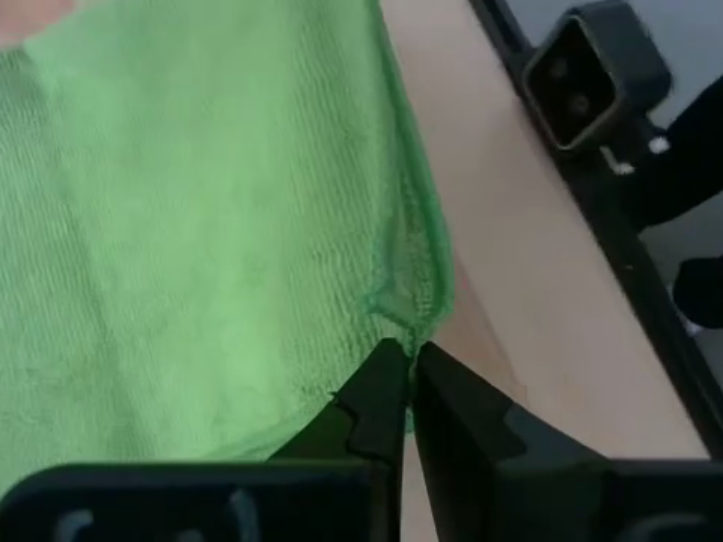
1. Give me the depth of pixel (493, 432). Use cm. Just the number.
6.4
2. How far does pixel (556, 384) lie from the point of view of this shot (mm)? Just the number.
200
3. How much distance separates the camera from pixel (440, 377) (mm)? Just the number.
84
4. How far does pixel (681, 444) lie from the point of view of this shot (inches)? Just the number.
7.9
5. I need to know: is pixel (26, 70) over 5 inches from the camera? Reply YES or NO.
YES
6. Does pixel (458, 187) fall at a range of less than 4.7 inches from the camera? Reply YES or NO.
NO
